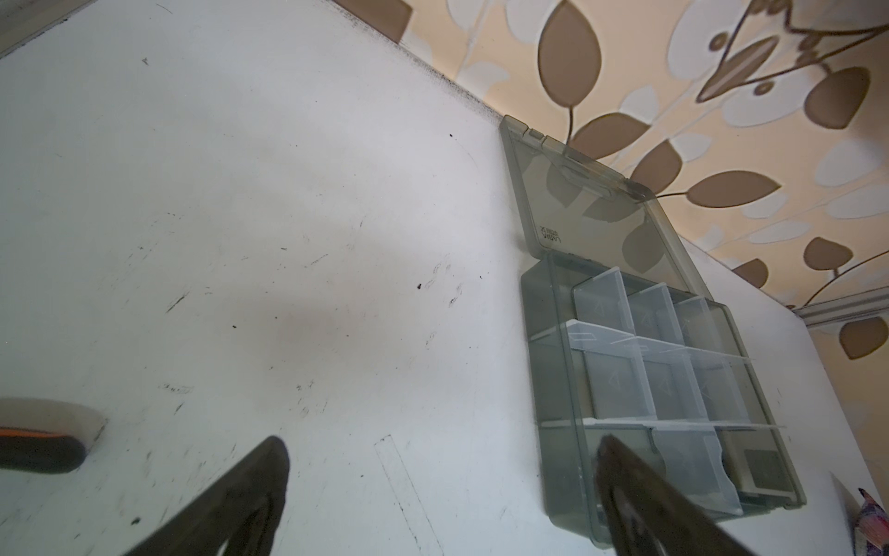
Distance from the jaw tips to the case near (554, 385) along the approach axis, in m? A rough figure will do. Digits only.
0.12
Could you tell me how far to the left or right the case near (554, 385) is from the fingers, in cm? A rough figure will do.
right: 9
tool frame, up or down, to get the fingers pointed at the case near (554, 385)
down
